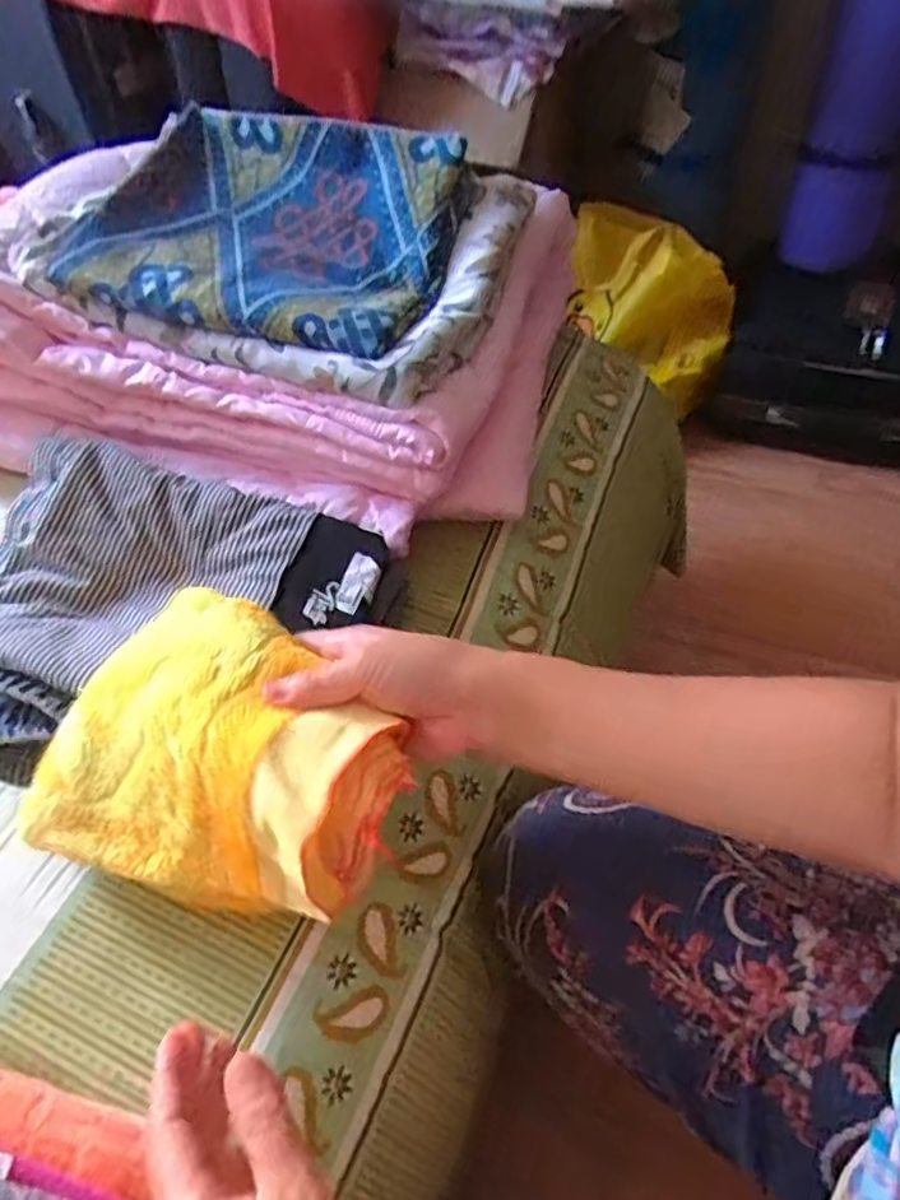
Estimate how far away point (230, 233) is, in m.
0.60
